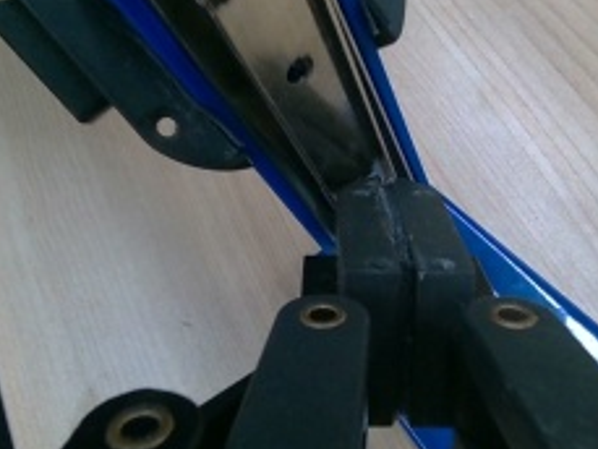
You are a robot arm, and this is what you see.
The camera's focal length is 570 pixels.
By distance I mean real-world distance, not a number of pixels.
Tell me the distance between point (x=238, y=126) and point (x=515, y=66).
Roughly 12.9 centimeters
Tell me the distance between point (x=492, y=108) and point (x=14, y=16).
Roughly 14.0 centimeters
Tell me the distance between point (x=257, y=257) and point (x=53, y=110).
Roughly 10.2 centimeters
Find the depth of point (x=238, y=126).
Roughly 7.8 centimeters
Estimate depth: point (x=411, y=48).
Roughly 18.6 centimeters
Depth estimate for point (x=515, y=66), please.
Roughly 17.4 centimeters
